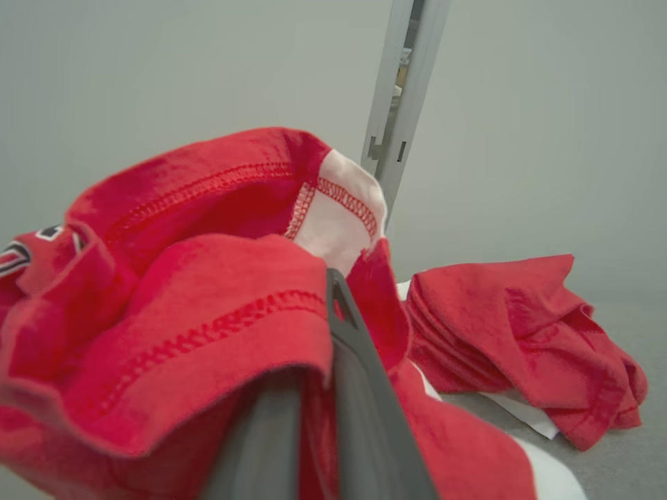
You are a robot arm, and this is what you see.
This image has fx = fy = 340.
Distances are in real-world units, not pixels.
distance from the spot at x=147, y=135 to the spot at x=10, y=160 is roughly 0.220 m
Out of the spot at x=10, y=160 and the spot at x=588, y=190, closest to the camera is the spot at x=10, y=160.
The direct distance between the spot at x=665, y=214 and the spot at x=297, y=91 works out to 0.806 m.
The camera's distance to the spot at x=481, y=158 comes out to 0.627 m.
